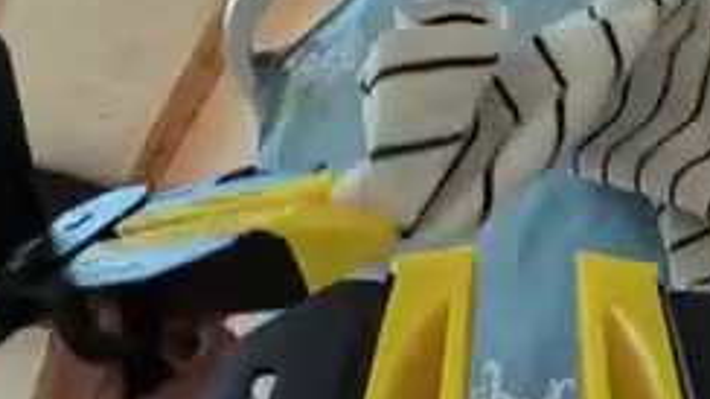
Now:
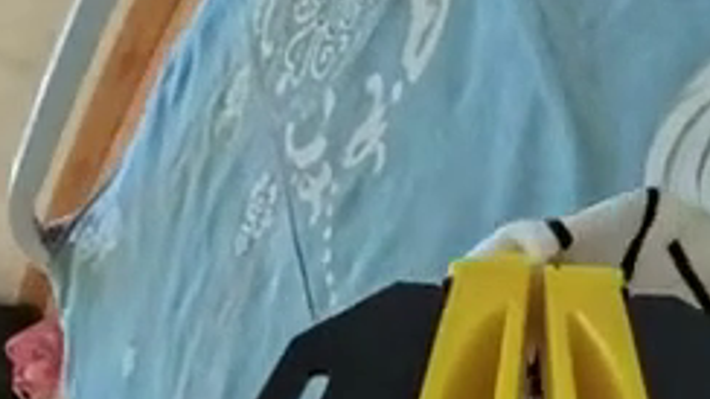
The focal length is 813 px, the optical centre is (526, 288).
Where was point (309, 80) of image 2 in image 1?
out of view
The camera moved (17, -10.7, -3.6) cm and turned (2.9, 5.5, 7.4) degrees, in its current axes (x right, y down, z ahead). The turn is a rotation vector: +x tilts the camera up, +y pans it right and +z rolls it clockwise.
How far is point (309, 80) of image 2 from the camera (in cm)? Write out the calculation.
In image 1: out of view, so can't triangulate
Depth by eye ≈ 53.1 cm
